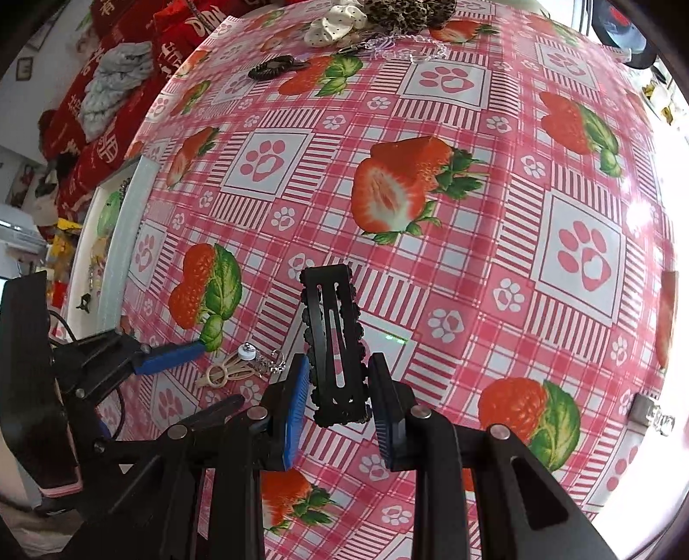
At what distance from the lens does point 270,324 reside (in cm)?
17.3

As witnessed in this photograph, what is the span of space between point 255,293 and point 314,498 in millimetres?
152

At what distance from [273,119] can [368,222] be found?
0.512 ft

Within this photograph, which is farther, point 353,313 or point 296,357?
point 353,313

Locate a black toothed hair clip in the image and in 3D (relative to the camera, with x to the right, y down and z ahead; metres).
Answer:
(333, 328), at (-0.006, 0.025, 0.138)

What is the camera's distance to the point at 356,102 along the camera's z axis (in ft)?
0.633

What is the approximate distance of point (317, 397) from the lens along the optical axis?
4.59 inches

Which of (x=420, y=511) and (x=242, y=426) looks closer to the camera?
(x=420, y=511)

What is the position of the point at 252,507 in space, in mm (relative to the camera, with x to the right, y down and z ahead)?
(-21, 52, 42)

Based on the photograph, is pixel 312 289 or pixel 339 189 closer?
pixel 312 289

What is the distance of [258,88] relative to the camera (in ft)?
0.801

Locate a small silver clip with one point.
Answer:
(649, 413)

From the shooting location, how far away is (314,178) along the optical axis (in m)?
0.187

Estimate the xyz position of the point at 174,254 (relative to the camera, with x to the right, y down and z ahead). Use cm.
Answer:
(-16.6, -2.7, 22.3)

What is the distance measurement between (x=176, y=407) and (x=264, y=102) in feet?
1.036

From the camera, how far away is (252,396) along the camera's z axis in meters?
0.166

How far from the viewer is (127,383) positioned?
0.732 ft

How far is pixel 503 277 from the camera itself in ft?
0.437

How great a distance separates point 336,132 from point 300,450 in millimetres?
233
